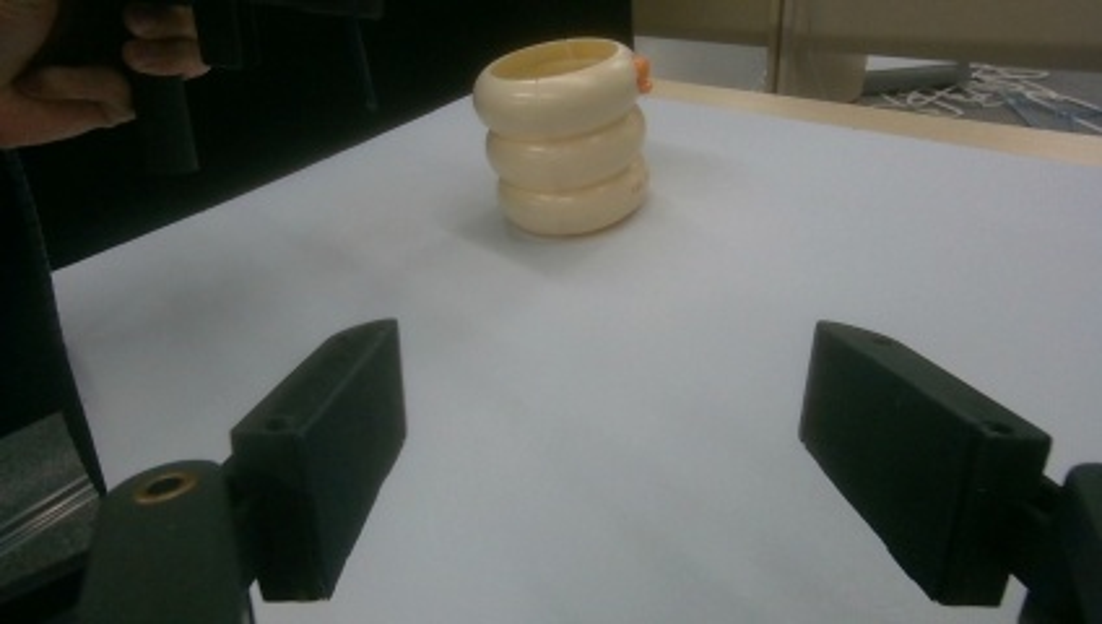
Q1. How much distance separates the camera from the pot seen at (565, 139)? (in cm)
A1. Roughly 32.2 centimetres from the viewpoint.

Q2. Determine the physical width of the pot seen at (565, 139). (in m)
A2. I'd estimate 0.095 metres.

